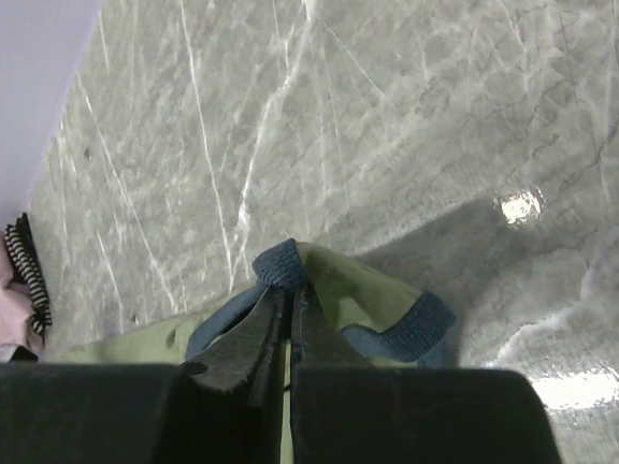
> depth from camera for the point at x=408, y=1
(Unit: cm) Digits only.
18.4
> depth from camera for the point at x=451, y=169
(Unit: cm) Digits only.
18.0
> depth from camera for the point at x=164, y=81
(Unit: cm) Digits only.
33.9
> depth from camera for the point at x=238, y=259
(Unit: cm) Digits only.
29.8
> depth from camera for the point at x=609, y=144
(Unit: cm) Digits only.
14.0
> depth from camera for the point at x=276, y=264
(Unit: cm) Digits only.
13.9
